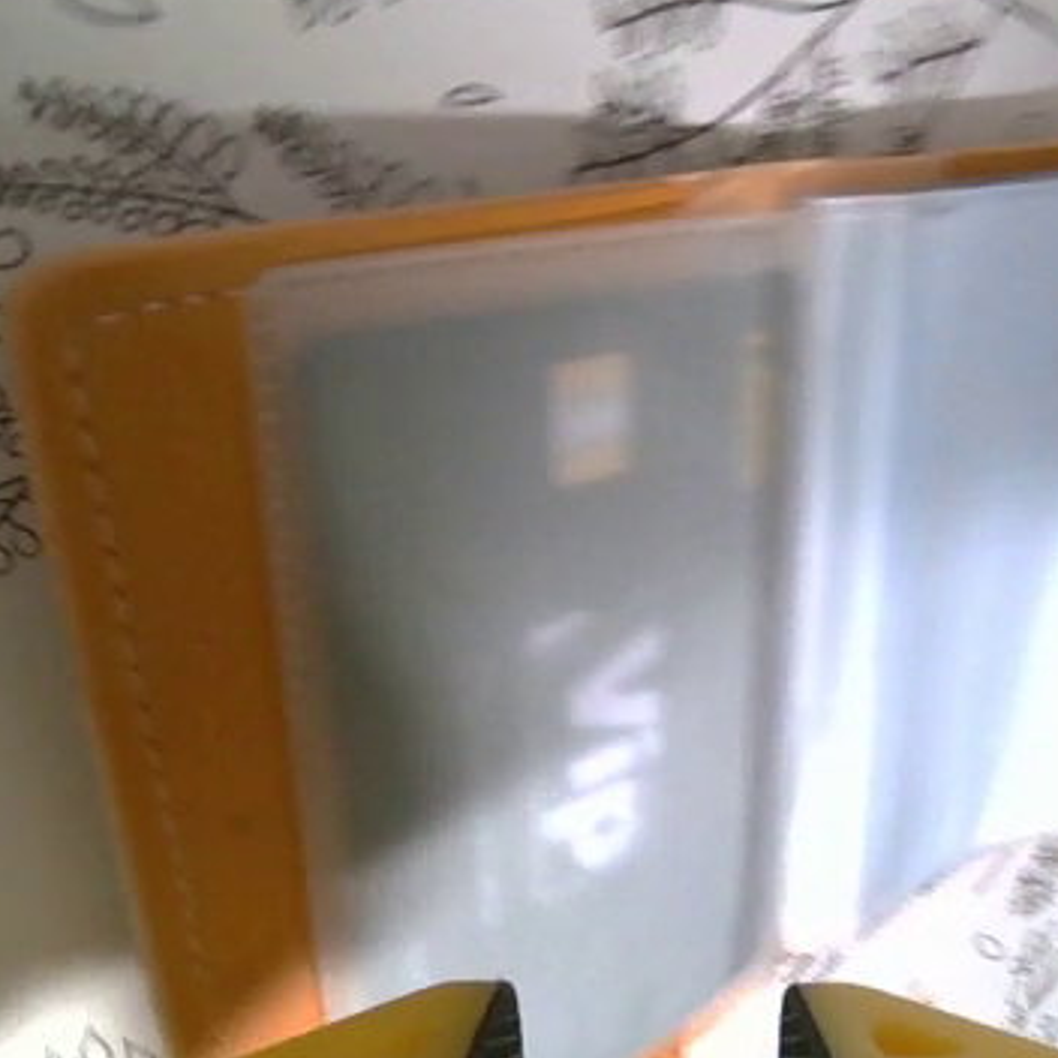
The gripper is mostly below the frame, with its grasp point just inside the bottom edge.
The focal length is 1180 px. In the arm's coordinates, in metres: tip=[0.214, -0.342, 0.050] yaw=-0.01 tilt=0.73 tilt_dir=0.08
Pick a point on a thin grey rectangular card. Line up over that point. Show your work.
Thin grey rectangular card: at (545, 635)
Where the gripper would land: (470, 893)
Gap right in the picture ~ 0.010 m
Gap up in the picture ~ 0.024 m
Picture right, in the arm's axes = (cos(yaw), sin(yaw)) = (cos(-0.01), sin(-0.01)) = (1.000, -0.010)
Picture up, in the arm's axes = (-sin(yaw), cos(yaw)) = (0.010, 1.000)
Move = gap right * picture right + gap up * picture up = 0.010 * (1.000, -0.010) + 0.024 * (0.010, 1.000) = (0.010, 0.024) m
New position = tip + move = (0.214, -0.342) + (0.010, 0.024) = (0.224, -0.318) m
Distance to move = sqrt(0.010**2 + 0.024**2) = 0.026 m
Lined up before moving (within 0.02 m)? 0.026 >= 0.02, so no
